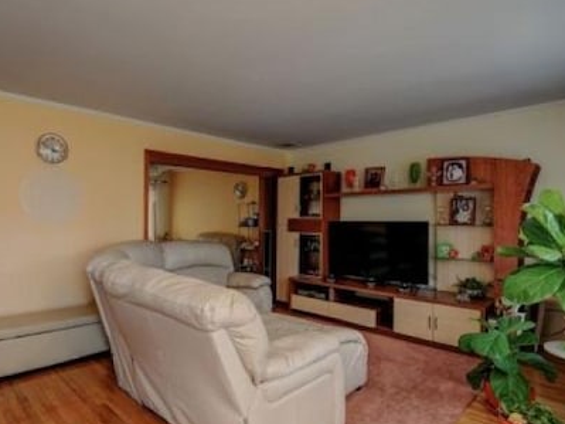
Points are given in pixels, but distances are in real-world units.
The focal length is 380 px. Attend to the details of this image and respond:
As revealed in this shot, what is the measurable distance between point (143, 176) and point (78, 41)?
1.97 meters

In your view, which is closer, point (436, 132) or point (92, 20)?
point (92, 20)

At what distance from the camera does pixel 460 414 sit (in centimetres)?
263

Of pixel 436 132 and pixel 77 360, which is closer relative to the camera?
pixel 77 360

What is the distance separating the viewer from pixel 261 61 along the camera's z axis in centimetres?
269

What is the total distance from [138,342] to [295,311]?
3.15m

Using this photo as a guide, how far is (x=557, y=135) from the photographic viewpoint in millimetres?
3974

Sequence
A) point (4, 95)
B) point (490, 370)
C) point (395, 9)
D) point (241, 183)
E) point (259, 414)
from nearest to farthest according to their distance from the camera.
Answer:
point (259, 414)
point (395, 9)
point (490, 370)
point (4, 95)
point (241, 183)

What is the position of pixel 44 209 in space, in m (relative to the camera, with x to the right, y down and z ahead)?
(-2.23, -0.03, 3.26)

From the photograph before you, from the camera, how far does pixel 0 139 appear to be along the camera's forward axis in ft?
9.80

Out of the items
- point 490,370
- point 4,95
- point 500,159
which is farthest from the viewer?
point 500,159

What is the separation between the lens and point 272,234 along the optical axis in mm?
5749

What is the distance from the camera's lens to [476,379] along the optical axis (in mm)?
2528

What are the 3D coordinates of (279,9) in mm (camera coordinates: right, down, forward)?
(-35, -1052, 2044)

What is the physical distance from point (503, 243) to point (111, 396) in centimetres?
369

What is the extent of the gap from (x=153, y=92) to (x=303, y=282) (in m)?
3.02

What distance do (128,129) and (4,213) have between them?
1.50 m

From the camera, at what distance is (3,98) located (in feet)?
9.90

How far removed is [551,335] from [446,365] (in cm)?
105

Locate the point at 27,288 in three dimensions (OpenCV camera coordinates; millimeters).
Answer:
(-2325, 695, 3126)

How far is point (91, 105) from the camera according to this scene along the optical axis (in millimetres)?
3479

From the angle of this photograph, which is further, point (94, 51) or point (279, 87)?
point (279, 87)

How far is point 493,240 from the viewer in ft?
13.2
